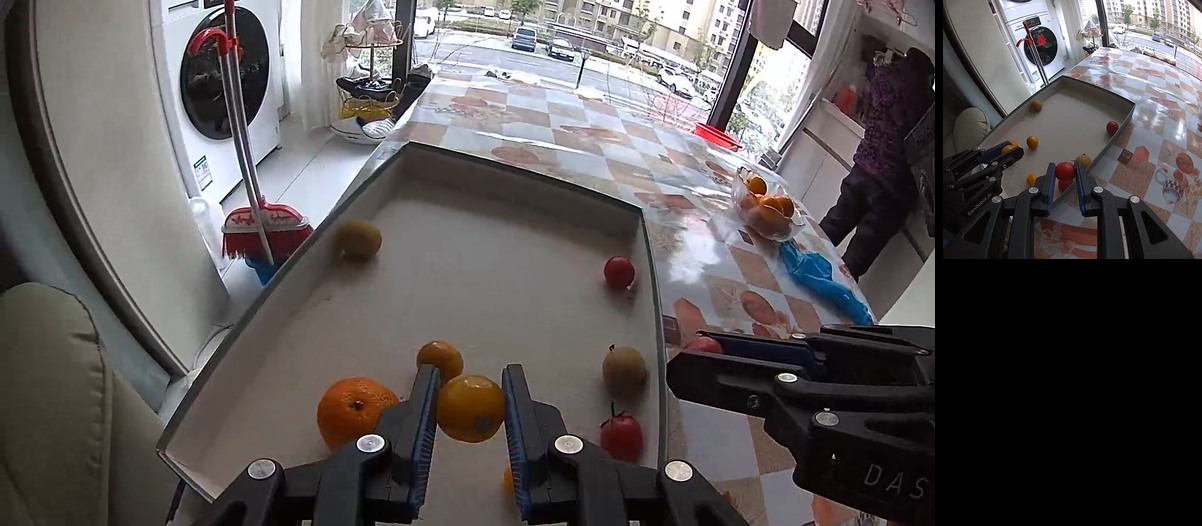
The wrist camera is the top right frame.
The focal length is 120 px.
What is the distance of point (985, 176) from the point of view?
97 millimetres

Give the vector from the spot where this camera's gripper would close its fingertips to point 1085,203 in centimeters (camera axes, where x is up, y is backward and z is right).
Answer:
(-0.4, 5.9, 1.6)

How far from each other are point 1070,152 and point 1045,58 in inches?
54.18

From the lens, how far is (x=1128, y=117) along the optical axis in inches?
7.91

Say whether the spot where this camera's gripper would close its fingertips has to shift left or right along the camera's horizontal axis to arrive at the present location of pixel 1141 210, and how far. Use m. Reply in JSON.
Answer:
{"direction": "right", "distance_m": 0.050}

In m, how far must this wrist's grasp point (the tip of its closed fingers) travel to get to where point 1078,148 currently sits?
0.09

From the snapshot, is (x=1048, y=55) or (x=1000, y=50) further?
(x=1048, y=55)

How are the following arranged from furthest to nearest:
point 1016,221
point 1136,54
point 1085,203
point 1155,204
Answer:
point 1136,54, point 1155,204, point 1085,203, point 1016,221

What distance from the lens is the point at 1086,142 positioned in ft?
0.71

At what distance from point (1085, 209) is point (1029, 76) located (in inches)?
53.41

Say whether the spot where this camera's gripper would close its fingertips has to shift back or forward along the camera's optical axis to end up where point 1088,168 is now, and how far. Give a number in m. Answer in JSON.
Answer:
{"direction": "forward", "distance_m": 0.039}

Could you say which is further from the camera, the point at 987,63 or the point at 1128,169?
the point at 987,63

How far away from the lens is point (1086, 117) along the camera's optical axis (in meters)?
0.25

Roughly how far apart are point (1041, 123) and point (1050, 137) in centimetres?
4.7

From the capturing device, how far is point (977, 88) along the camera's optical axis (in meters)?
0.57

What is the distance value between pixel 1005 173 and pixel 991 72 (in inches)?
26.98

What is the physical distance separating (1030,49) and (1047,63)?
74.3 cm

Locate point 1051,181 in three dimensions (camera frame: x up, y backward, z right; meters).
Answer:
(-0.039, -0.087, -0.016)

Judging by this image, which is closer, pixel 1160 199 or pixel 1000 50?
pixel 1160 199

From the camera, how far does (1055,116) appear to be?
0.27 metres

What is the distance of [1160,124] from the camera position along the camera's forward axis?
0.21 meters

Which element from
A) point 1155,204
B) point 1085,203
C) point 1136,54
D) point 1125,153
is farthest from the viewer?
point 1136,54

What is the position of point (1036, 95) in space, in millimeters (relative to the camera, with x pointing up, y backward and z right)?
(84, -284, -88)

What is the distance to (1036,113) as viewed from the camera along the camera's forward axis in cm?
28.4

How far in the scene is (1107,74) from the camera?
349 mm

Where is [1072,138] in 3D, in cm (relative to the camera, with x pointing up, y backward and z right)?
(-1.6, -22.7, 0.0)

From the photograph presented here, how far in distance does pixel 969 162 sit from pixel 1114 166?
0.730 feet
